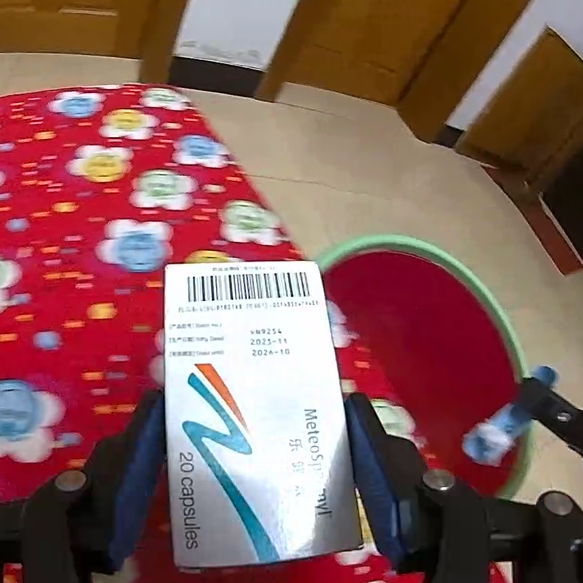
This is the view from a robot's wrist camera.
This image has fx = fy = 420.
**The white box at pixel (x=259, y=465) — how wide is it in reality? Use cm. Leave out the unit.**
4.8

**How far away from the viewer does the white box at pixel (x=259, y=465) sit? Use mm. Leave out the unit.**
103

